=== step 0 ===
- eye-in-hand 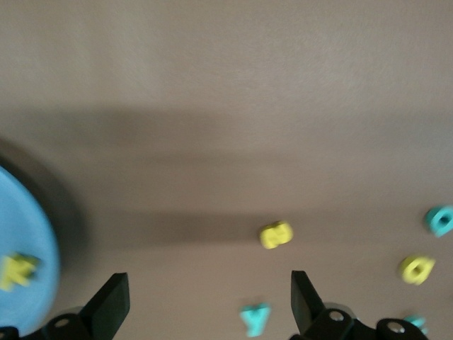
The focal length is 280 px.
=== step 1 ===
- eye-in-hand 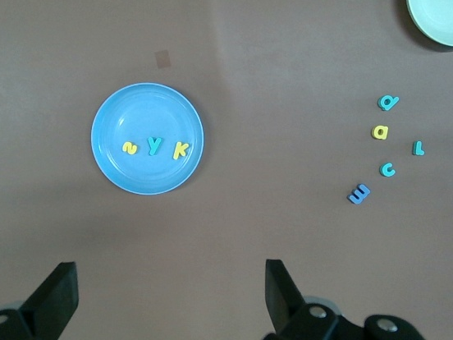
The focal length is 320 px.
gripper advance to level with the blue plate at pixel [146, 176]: 421 mm
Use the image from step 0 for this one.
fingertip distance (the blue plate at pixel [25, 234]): 174 mm
